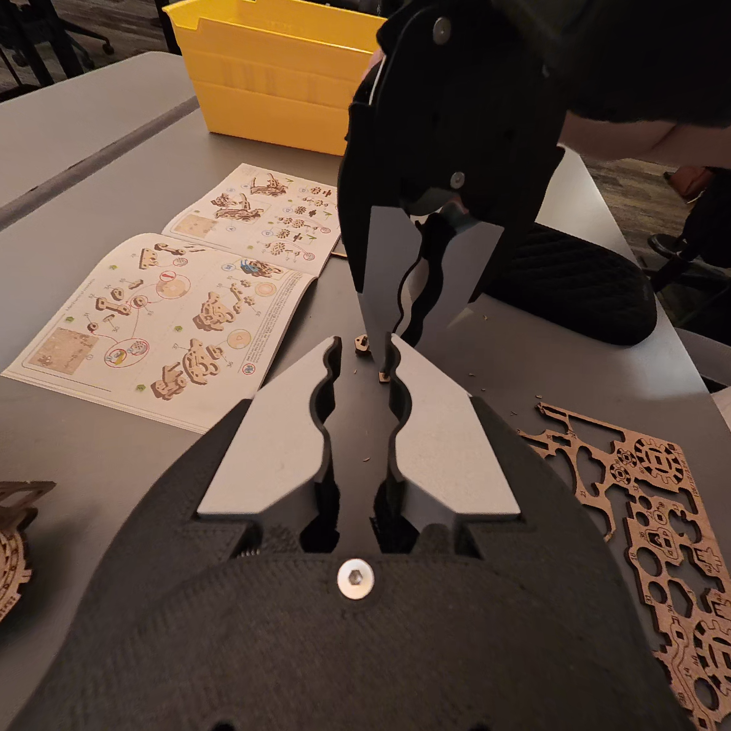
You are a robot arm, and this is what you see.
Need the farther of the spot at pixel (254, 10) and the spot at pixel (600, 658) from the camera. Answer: The spot at pixel (254, 10).
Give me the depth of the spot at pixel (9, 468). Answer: 15.1 cm.
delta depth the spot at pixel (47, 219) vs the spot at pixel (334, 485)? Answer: 9.1 cm.
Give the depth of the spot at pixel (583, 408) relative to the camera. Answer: 22.0 cm.
